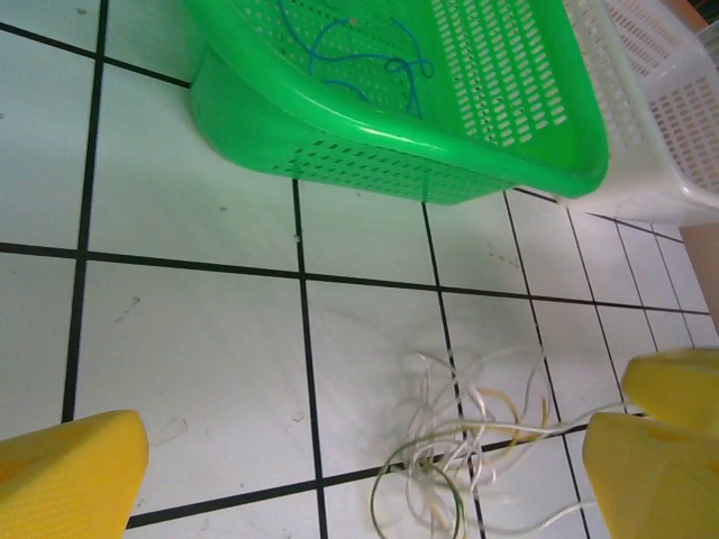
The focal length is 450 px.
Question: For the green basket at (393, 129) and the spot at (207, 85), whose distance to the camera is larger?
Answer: the spot at (207, 85)

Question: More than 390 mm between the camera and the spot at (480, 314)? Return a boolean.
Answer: false

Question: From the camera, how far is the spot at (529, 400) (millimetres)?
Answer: around 306 mm

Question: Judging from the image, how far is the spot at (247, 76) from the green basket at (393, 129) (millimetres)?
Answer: around 53 mm

